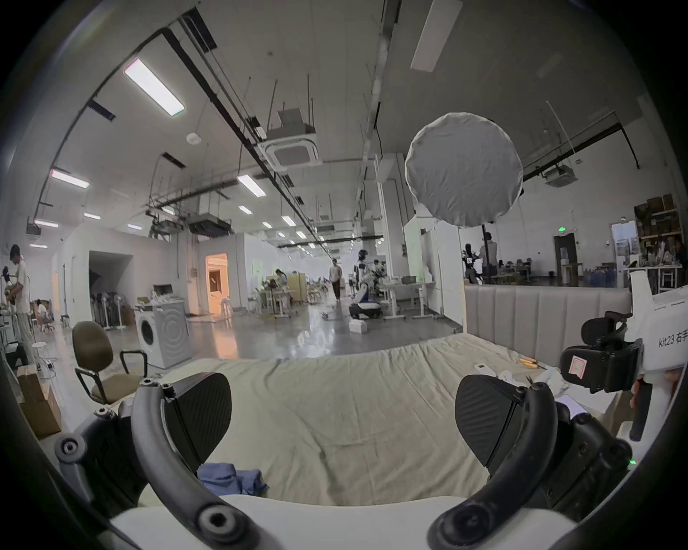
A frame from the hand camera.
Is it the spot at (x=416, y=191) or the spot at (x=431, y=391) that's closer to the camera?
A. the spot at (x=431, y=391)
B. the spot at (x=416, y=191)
A
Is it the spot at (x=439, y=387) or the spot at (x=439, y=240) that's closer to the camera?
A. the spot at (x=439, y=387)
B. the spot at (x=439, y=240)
A
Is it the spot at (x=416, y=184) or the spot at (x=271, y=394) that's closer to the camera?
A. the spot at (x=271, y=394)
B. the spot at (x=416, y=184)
A
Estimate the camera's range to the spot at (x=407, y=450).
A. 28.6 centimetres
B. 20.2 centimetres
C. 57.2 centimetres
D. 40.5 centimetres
D
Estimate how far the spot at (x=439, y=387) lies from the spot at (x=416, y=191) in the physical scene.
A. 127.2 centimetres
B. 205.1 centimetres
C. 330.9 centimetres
A
